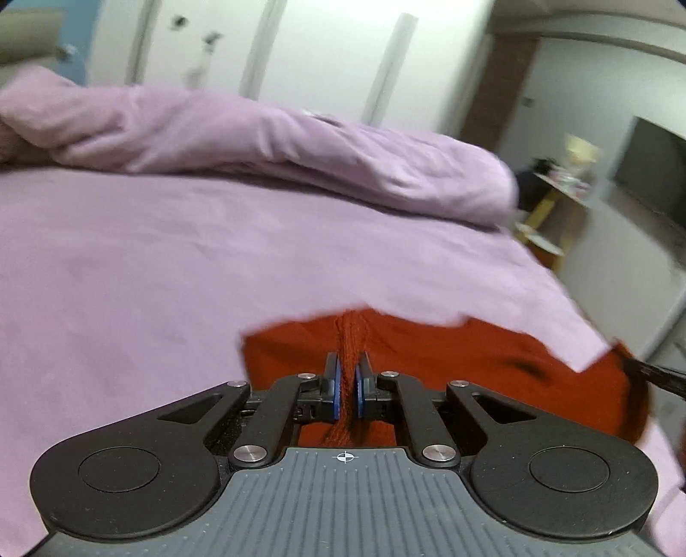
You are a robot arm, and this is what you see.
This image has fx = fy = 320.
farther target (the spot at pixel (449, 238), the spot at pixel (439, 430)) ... The spot at pixel (449, 238)
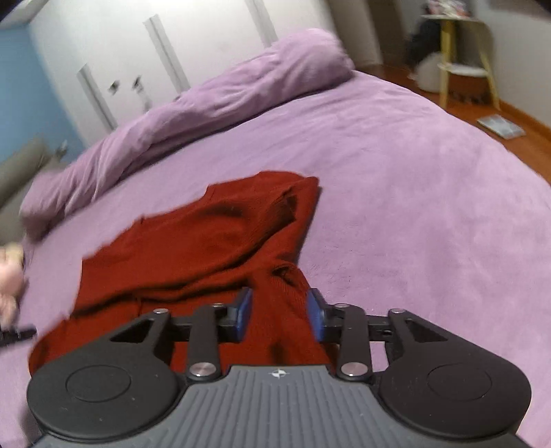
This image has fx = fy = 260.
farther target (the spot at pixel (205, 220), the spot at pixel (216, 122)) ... The spot at pixel (216, 122)
